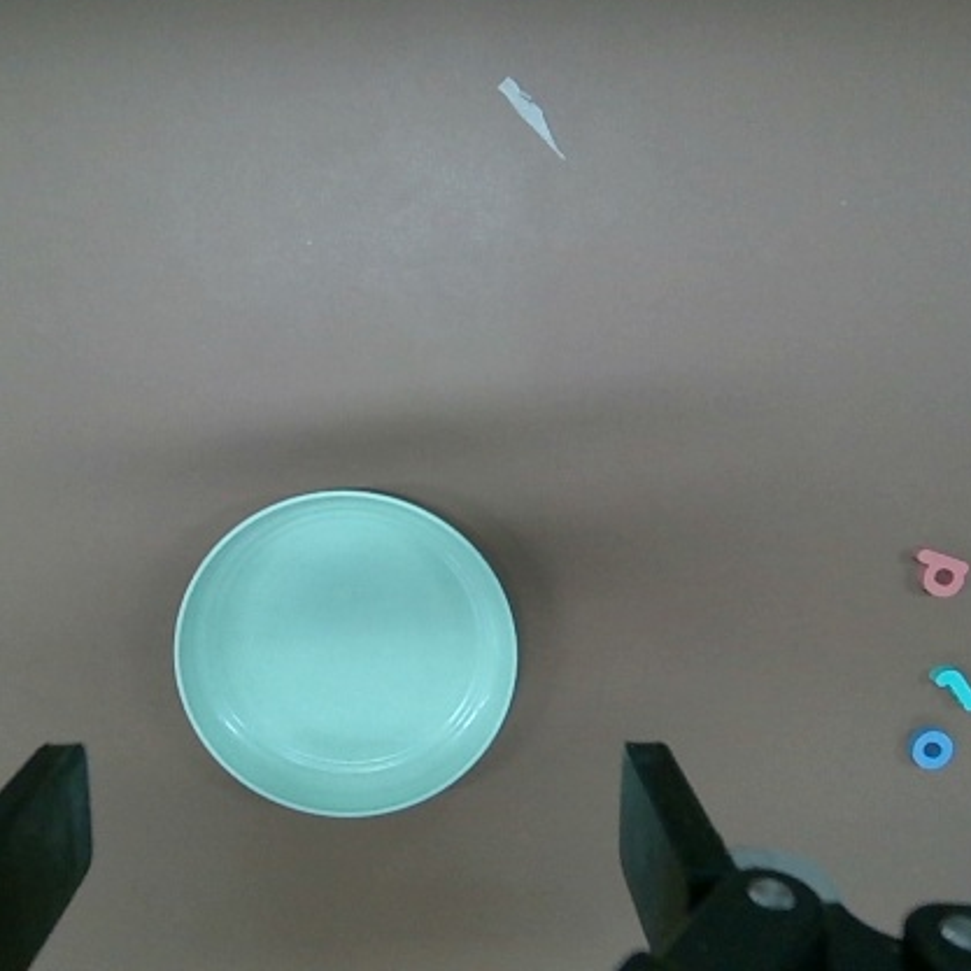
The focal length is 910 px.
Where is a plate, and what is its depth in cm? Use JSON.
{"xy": [348, 632], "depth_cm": 54.1}
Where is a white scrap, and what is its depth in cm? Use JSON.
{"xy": [508, 87], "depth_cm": 50.4}
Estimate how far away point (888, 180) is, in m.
0.508
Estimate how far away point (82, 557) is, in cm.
54.3
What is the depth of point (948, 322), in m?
0.518
